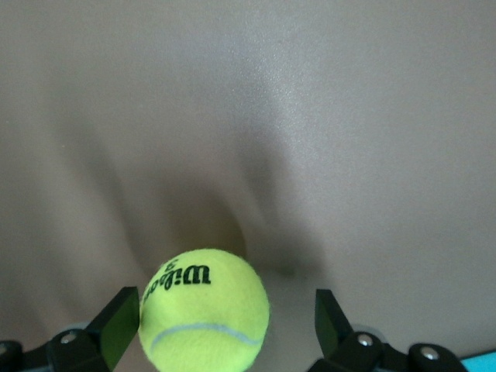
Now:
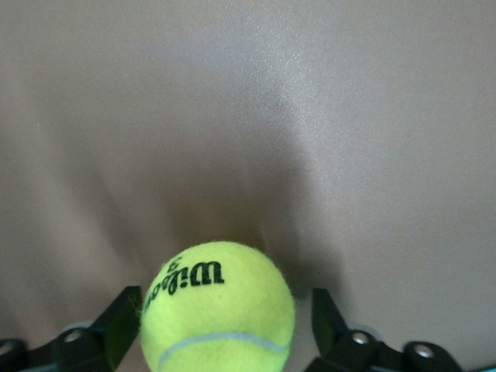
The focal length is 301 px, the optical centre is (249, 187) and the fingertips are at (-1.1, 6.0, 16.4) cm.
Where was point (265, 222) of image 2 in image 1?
[254, 224]
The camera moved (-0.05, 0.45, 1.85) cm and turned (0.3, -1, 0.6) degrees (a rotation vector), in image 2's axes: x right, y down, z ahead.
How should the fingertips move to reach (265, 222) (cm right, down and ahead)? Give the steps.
Same point in image 1: (254, 224)
Lens distortion: small
Without the rotation = (254, 224) rotated by (-0.3, 1, -0.6) degrees = (260, 226)
Parallax in x = 260 - 265 = -5 px, too small to triangulate
Depth ≈ 16.0 cm
Right of the camera = (x - centre x) * depth / focal length = (265 - 249) * 16.0 / 301 = 0.9 cm
Down from the camera = (y - centre y) * depth / focal length = (222 - 187) * 16.0 / 301 = 1.9 cm
From the fingertips = (right, down, depth) - fingertips = (0.9, 1.9, 16.0) - (-1.1, 6.0, 16.4) = (2.0, -4.1, -0.4) cm
Between the fingers? no
